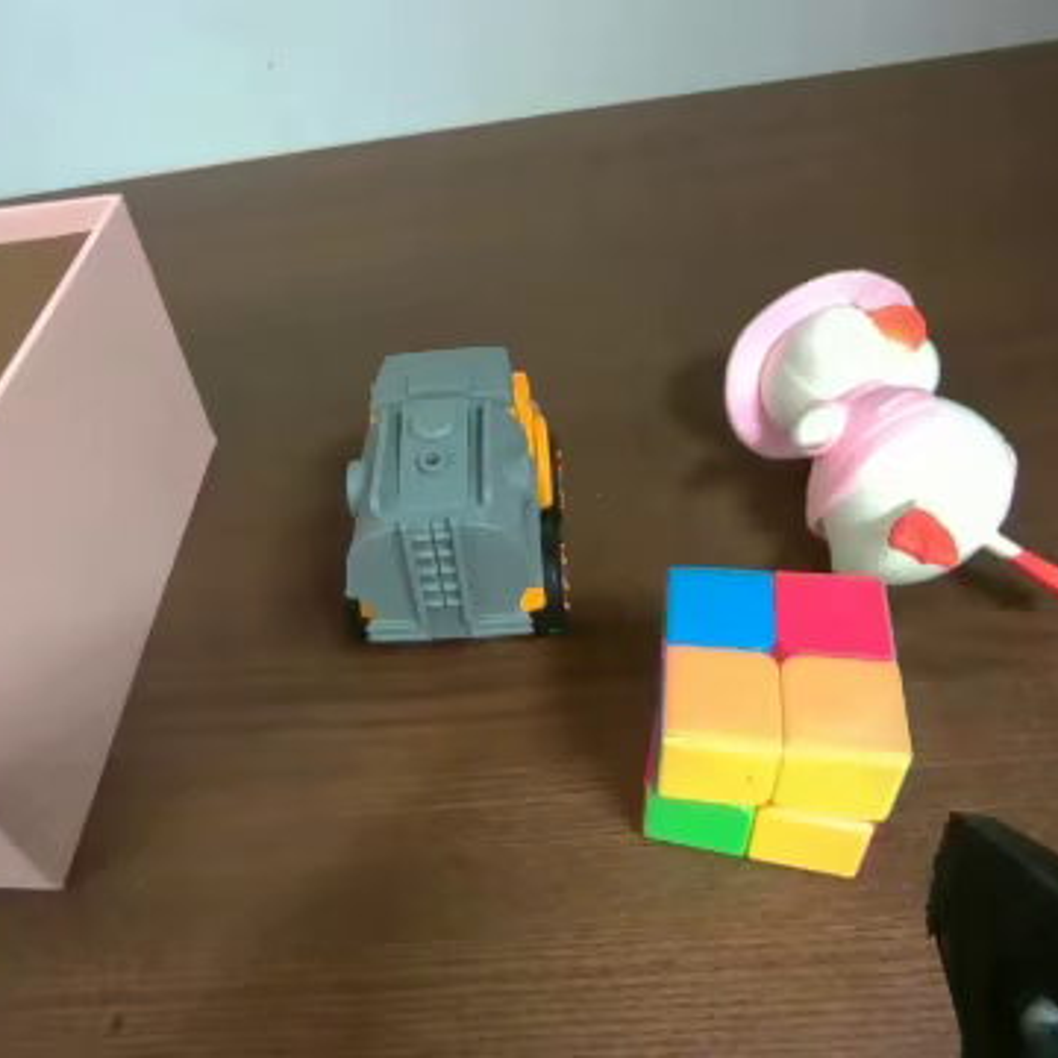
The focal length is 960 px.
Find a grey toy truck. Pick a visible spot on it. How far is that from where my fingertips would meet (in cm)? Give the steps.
Where the fingertips would meet: pixel (421, 875), depth ≈ 9.5 cm
Grey toy truck: pixel (448, 501), depth ≈ 23.5 cm
Forward = object depth - fingertip depth = 23.5 - 9.5 = 14.0 cm
Right of the fingertips ≈ 0.6 cm
Down from the fingertips ≈ -4.1 cm
Total distance = √(forward² + right² + down²) = √(14.0² + 0.6² + (-4.1)²) = 14.6 cm
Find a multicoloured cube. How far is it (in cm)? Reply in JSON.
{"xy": [783, 721], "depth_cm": 19.8}
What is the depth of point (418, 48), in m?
0.54
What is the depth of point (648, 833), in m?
0.23
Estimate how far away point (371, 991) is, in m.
0.22
